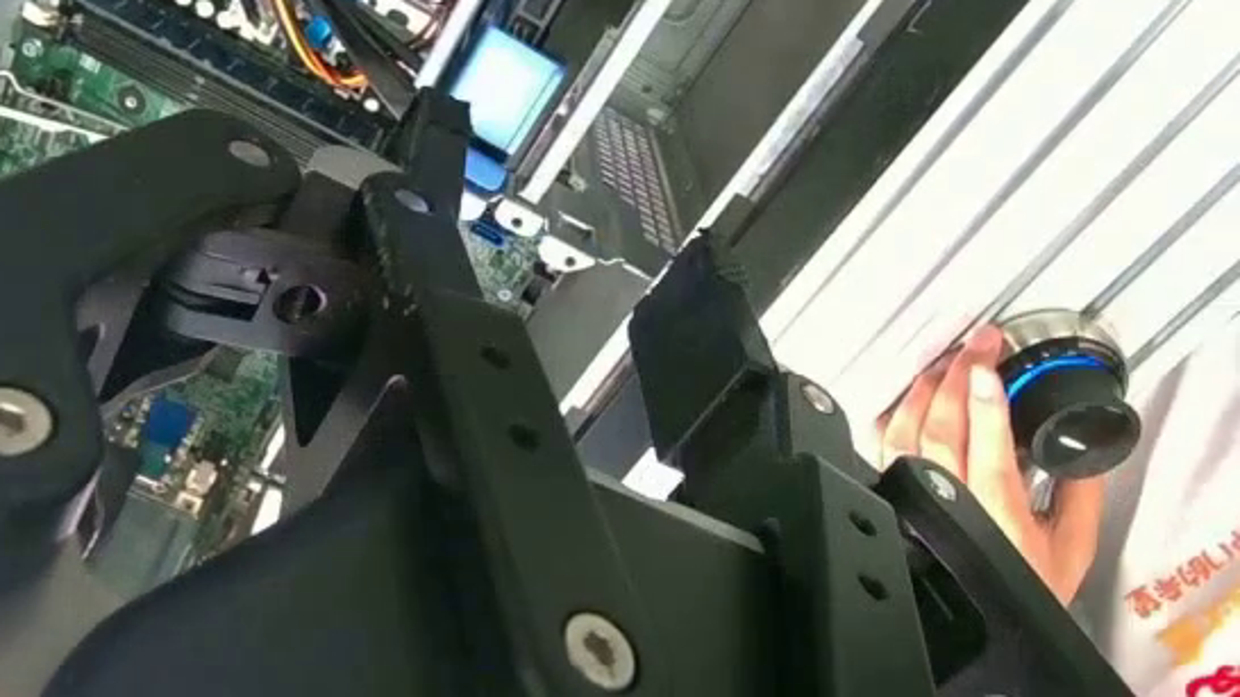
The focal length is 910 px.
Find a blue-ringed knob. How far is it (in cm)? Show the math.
Pixel: (1059, 400)
Edge pixels: (1048, 308), (1088, 476)
Apparent span = sqrt((1088 - 1048)**2 + (476 - 308)**2) = 173 px
Physical span ~ 7.8 cm
Depth = focal length * physical span / apparent span = 910 * 7.8 / 173 = 41.0 cm
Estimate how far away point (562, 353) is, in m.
0.322
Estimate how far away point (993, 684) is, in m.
0.093
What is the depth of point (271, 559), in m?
0.066
